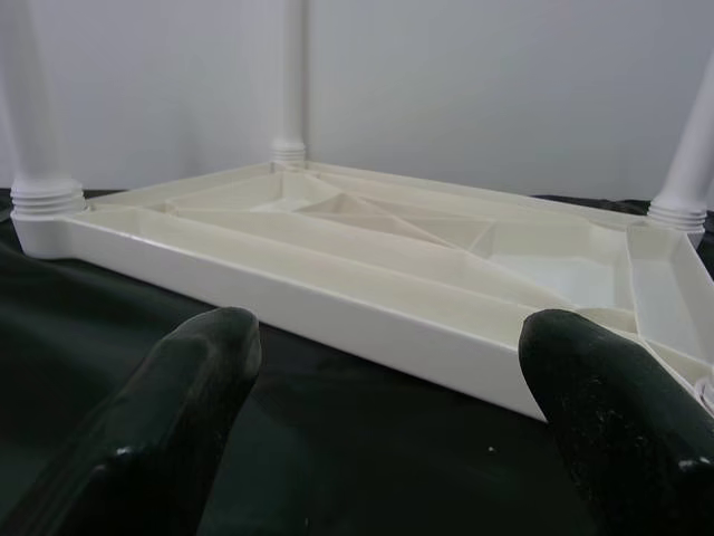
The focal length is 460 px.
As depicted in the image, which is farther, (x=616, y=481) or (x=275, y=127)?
(x=275, y=127)

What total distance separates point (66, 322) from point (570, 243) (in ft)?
1.455

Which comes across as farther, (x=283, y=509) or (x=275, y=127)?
(x=275, y=127)

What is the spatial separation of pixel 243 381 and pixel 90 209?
1.289ft

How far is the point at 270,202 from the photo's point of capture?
581 millimetres

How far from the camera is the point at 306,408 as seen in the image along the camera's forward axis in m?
0.237

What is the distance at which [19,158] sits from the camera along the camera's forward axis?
36.1 cm

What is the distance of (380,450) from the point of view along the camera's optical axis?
0.211 meters

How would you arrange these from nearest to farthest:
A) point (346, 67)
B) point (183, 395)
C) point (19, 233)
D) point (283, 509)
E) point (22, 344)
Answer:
1. point (183, 395)
2. point (283, 509)
3. point (22, 344)
4. point (19, 233)
5. point (346, 67)

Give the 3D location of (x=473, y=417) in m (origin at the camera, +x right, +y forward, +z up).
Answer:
(0.060, 0.239, -0.079)

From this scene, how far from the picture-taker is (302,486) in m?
0.188

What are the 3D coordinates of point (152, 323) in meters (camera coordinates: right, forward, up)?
(-0.139, 0.303, -0.037)

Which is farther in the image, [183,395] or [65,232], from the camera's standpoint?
[65,232]

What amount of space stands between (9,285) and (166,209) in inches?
5.84

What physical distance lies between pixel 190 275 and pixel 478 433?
0.731 ft

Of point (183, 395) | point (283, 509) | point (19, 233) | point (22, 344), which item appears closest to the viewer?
point (183, 395)

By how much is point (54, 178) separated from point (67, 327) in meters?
0.161

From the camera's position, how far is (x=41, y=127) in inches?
14.35

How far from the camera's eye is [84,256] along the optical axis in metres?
0.374

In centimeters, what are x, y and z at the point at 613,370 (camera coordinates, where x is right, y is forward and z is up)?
(4.0, 7.1, -1.6)

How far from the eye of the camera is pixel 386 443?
216 millimetres

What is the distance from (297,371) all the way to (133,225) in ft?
0.761

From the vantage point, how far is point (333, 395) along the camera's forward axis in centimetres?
24.9
